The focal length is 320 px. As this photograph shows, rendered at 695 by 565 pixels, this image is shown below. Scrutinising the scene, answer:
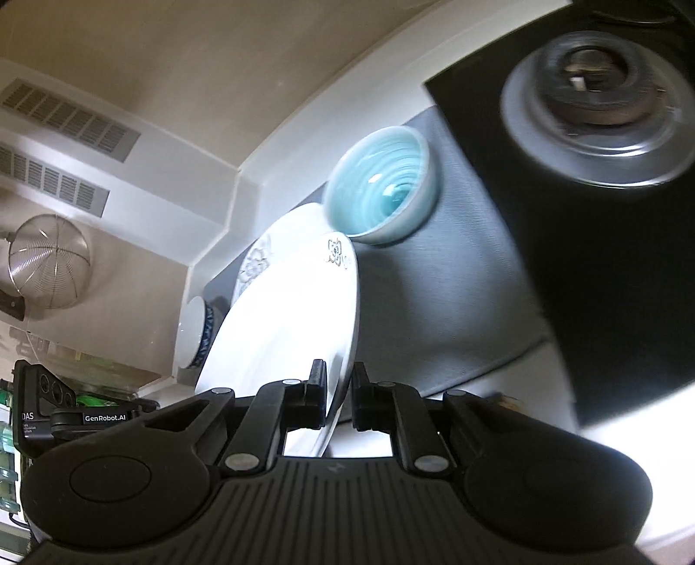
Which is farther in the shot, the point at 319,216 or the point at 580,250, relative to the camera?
the point at 319,216

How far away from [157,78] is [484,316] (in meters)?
0.548

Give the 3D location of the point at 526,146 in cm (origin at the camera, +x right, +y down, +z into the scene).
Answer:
(15.7, -12.2, 22.1)

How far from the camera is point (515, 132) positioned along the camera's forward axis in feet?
0.762

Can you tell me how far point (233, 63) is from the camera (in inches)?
14.92

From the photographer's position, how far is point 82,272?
0.402 m

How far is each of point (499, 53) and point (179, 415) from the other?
1.404 feet

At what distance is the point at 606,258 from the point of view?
0.159 metres

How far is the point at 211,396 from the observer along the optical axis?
85 millimetres

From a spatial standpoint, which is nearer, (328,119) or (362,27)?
(362,27)

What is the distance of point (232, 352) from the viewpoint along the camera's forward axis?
0.798 feet

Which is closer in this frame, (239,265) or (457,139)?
(457,139)

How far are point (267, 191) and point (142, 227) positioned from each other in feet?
0.760

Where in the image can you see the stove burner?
(600,126)

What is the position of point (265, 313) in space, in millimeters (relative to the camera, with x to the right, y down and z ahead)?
(-54, 15, 236)

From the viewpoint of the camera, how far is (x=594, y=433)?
135mm

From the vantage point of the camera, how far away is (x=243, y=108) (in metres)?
0.454

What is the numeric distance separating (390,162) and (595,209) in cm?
19.9
